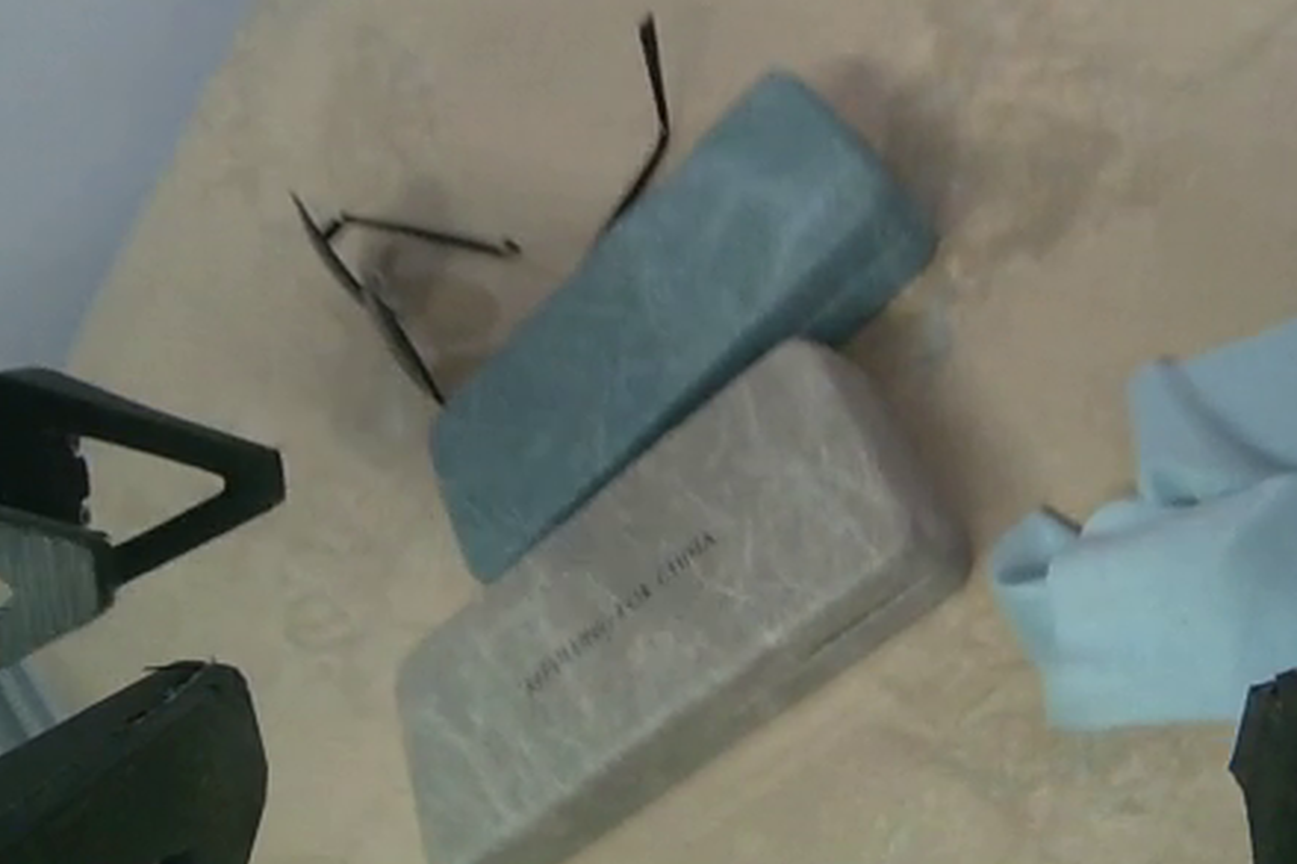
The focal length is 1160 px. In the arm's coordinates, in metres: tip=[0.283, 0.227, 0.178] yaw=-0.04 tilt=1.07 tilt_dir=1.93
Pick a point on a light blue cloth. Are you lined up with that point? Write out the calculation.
Light blue cloth: pixel (1248, 570)
Where the gripper would land if it went straight down: (1263, 846)
Error right in the image ≈ 0.011 m
Error up in the image ≈ 0.046 m
Image right, in the arm's axes = (cos(yaw), sin(yaw)) = (cos(-0.04), sin(-0.04)) = (0.999, -0.040)
Image up, in the arm's axes = (-sin(yaw), cos(yaw)) = (0.040, 0.999)
Move = error right × image right + error up × image up = 0.011 × (0.999, -0.040) + 0.046 × (0.040, 0.999) = (0.013, 0.046) m
Target = tip + move = (0.283, 0.227) + (0.013, 0.046) = (0.296, 0.273) m
Length of the move = √(0.013² + 0.046²) = 0.048 m
Lined up (within 0.02 m)? 0.048 ≥ 0.02, so no
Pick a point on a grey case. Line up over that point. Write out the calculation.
Grey case: pixel (776, 541)
Where the gripper would land if it went straight down: (1263, 846)
Error right in the image ≈ -0.086 m
Error up in the image ≈ 0.066 m
Image right, in the arm's axes = (cos(yaw), sin(yaw)) = (cos(-0.04), sin(-0.04)) = (0.999, -0.040)
Image up, in the arm's axes = (-sin(yaw), cos(yaw)) = (0.040, 0.999)
Move = error right × image right + error up × image up = -0.086 × (0.999, -0.040) + 0.066 × (0.040, 0.999) = (-0.083, 0.069) m
Target = tip + move = (0.283, 0.227) + (-0.083, 0.069) = (0.200, 0.296) m
Length of the move = √((-0.083)² + 0.069²) = 0.108 m
Lined up before moving (within 0.02 m)? 0.108 ≥ 0.02, so no
